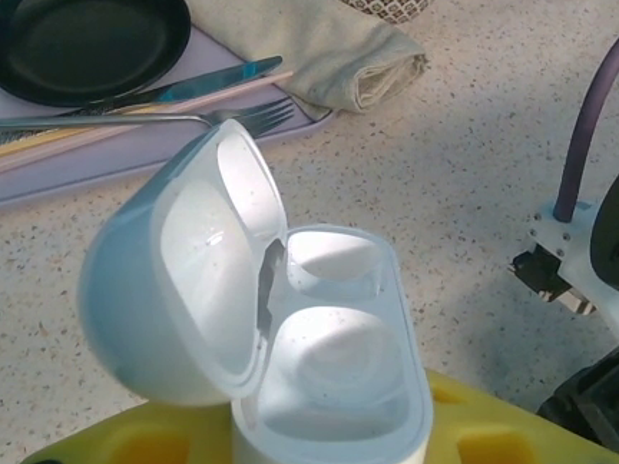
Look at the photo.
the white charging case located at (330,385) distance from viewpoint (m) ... 0.067
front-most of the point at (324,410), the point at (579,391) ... point at (324,410)
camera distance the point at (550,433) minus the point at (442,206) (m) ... -0.300
